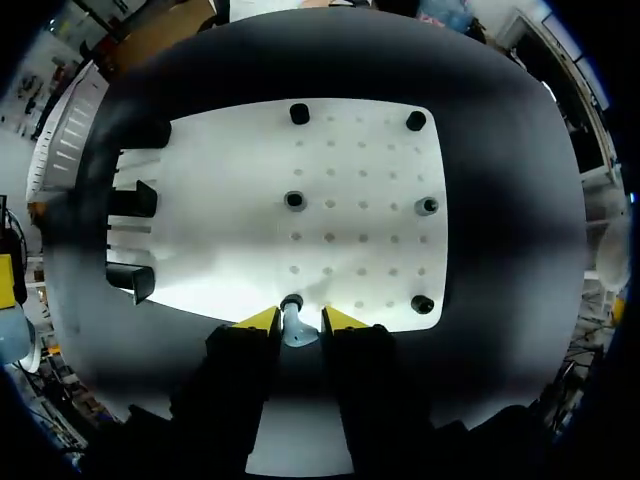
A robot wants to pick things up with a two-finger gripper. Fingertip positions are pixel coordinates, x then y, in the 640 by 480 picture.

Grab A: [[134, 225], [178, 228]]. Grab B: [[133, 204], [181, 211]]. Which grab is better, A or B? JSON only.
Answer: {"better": "B", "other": "slips"}

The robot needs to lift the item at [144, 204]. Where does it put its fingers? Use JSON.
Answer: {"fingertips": [[147, 242], [166, 166]]}

